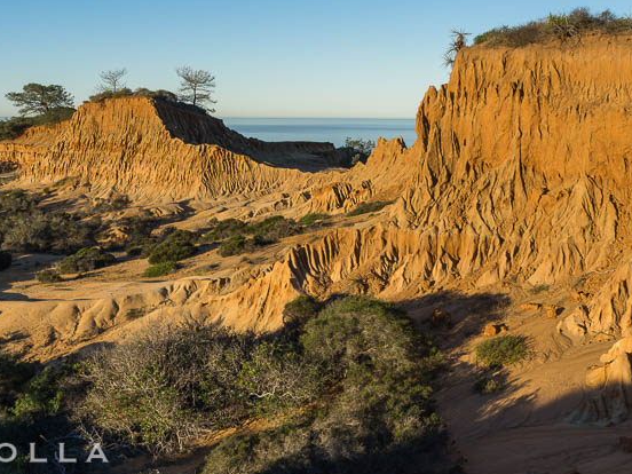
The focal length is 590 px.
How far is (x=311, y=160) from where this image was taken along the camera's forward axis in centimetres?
5694

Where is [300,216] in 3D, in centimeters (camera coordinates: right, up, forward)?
(-97, 123, 3547)

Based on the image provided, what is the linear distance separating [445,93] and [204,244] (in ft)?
56.9

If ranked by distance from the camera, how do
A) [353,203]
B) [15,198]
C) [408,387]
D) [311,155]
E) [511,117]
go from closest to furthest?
[408,387] → [511,117] → [353,203] → [15,198] → [311,155]

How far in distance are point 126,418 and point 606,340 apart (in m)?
11.0

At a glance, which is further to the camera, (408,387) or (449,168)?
(449,168)

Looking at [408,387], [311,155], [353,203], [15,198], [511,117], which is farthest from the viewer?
[311,155]

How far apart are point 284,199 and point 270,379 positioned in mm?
26059

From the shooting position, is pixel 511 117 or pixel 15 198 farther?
pixel 15 198

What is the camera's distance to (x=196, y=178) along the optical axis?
4430 cm

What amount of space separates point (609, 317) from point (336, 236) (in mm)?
8419

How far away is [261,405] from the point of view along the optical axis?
13.7 meters

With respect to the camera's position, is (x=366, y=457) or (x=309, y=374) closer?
(x=366, y=457)

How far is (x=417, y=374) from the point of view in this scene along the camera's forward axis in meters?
14.1

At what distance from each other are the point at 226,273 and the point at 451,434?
47.4 feet

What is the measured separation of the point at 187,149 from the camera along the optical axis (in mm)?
45567

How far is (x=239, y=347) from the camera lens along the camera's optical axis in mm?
15510

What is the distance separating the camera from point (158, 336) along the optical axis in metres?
15.8

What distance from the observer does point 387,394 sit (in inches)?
499

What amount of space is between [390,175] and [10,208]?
90.2ft

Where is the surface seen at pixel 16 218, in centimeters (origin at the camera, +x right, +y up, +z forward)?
(-1947, 124, 3754)

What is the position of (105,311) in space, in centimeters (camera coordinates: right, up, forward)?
(-739, -262, 2044)

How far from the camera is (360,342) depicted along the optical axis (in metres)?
14.8
